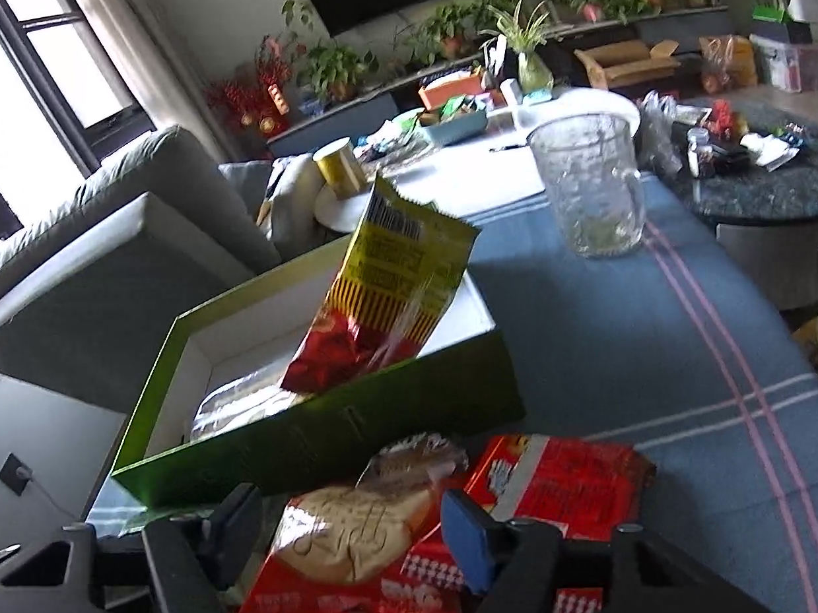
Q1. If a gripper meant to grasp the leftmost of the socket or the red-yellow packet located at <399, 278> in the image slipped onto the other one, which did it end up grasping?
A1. the red-yellow packet

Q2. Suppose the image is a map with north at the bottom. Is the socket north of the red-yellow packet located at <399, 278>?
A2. yes

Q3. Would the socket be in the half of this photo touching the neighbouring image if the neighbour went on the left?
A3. yes

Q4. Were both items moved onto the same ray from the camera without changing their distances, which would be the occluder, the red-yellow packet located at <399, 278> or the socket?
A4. the red-yellow packet

